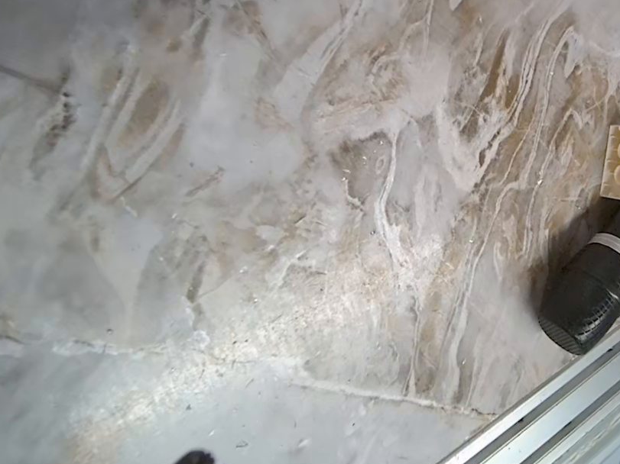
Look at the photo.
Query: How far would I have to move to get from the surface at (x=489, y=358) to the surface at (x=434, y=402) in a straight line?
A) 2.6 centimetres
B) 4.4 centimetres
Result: B)
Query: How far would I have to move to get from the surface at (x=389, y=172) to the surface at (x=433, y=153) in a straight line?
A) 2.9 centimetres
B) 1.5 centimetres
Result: A)
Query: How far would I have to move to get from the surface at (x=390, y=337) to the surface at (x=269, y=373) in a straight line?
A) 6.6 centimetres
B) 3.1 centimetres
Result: A)
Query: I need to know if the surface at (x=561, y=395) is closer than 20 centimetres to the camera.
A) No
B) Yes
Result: A)
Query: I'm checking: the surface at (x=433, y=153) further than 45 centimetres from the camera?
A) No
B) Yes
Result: A)
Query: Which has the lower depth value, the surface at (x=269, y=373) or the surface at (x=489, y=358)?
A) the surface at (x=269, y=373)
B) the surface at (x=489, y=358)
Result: A)
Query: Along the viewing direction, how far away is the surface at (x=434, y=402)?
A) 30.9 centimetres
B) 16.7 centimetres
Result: A)
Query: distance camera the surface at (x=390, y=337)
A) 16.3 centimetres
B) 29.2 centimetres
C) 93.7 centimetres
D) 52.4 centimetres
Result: B)
